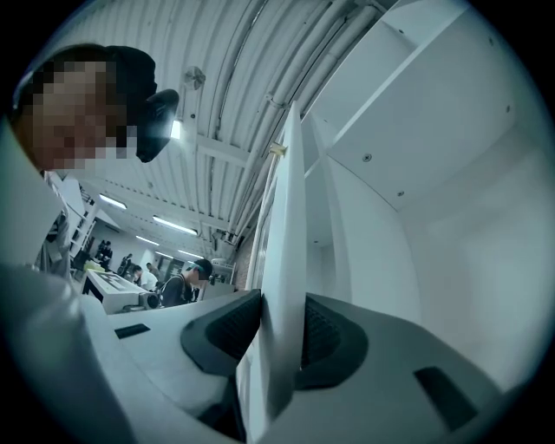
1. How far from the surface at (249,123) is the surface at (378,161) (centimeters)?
156.7
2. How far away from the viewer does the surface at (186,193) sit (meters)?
2.335
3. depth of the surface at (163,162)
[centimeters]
166.8
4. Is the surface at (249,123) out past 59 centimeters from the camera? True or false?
true
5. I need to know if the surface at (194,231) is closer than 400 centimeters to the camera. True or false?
true
